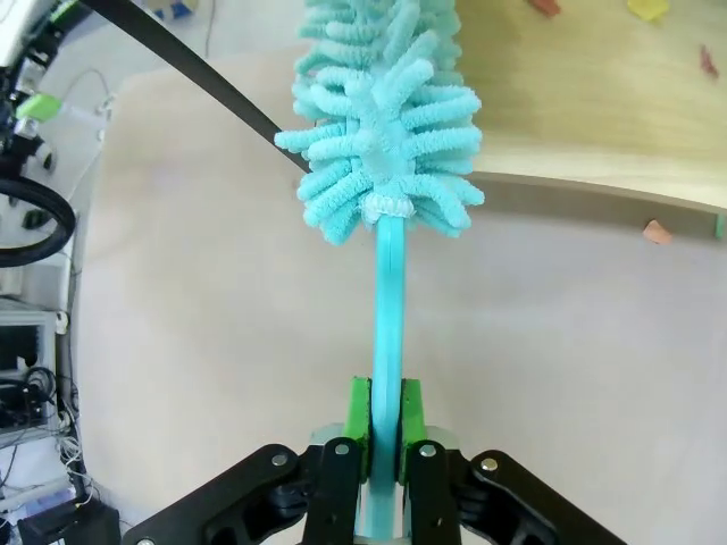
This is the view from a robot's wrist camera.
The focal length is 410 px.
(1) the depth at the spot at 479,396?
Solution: 13.9 inches
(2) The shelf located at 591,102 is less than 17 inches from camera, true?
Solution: yes
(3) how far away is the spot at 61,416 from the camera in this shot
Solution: 62.0 inches
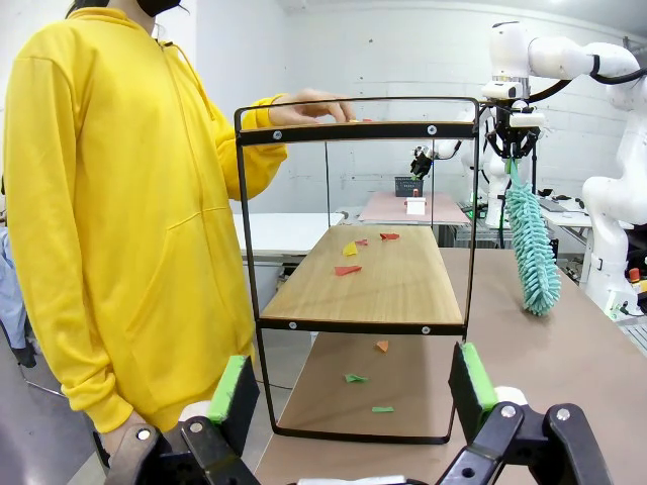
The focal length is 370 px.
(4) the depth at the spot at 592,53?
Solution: 22.4 inches
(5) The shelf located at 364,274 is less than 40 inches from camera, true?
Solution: yes
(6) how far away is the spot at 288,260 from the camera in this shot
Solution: 45.9 inches
